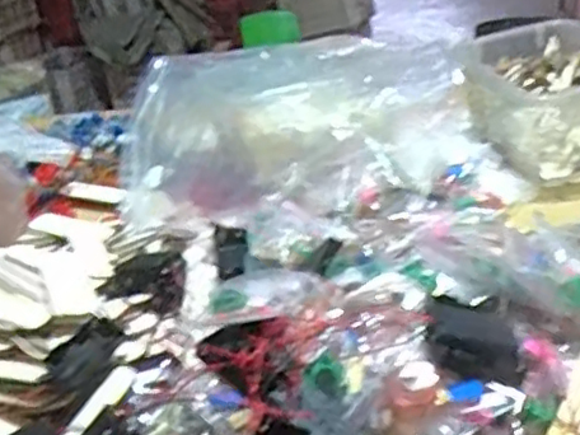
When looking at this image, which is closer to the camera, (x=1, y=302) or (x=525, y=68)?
(x=1, y=302)

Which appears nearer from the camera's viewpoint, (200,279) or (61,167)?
(200,279)

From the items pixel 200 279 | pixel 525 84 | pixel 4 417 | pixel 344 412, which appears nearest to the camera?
pixel 344 412

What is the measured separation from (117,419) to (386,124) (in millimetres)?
438

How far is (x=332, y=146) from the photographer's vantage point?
30.53 inches

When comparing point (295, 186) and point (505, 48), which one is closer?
point (295, 186)

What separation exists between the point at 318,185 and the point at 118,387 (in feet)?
1.28

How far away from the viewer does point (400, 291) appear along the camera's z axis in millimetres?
536

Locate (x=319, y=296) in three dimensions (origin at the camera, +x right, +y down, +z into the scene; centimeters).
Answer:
(2.2, 5.7, 54.2)

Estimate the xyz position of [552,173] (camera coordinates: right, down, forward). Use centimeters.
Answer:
(30.7, -5.1, 87.2)

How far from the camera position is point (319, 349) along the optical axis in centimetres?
50.0

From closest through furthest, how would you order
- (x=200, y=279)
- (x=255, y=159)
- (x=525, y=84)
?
(x=200, y=279) < (x=255, y=159) < (x=525, y=84)

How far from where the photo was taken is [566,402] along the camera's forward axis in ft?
1.50

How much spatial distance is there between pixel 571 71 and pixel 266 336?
2.071ft

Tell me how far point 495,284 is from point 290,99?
386 millimetres

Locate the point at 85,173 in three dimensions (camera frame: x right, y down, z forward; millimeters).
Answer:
(-272, -58, 1011)

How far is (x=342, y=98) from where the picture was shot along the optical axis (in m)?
0.84

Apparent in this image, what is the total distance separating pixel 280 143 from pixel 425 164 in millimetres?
162

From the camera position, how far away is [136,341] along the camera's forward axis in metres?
0.57

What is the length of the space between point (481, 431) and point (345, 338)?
0.11 metres

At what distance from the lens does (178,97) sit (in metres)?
0.91

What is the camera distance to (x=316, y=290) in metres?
0.55

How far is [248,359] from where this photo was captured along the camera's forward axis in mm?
496
